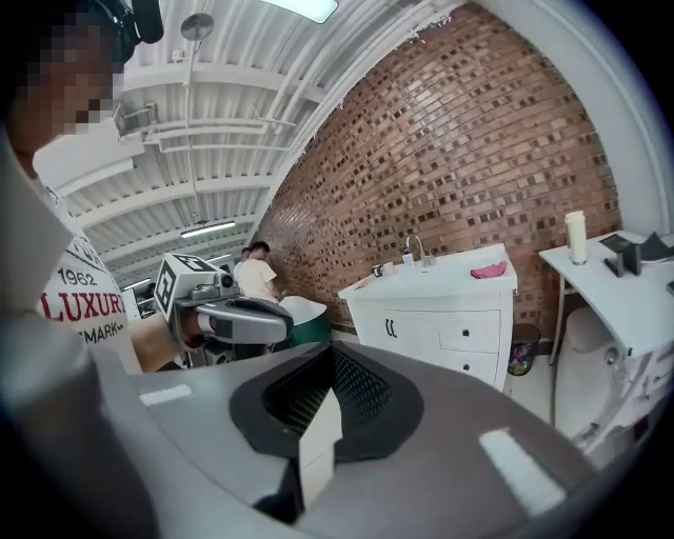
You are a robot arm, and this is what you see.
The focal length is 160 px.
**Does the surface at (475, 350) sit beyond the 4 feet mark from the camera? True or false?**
False.

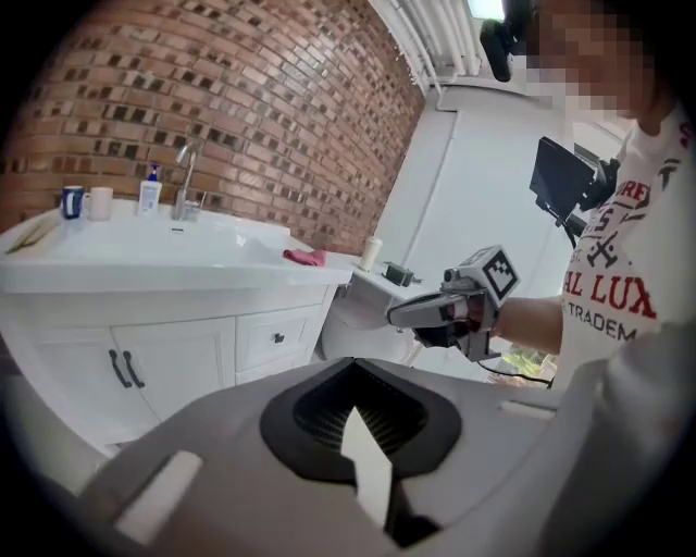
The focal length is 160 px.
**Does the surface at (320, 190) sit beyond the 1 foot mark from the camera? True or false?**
True.

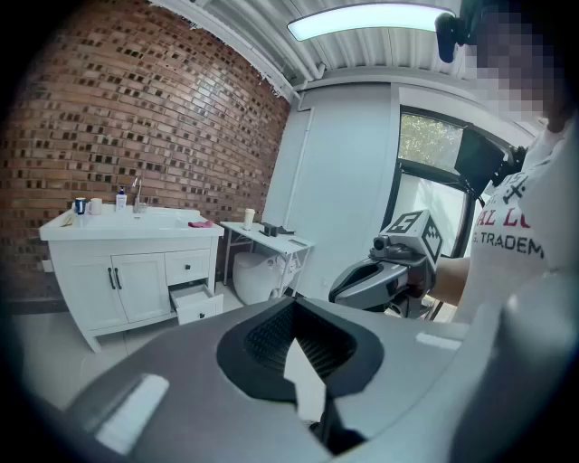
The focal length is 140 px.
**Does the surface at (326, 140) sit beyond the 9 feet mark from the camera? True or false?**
False.

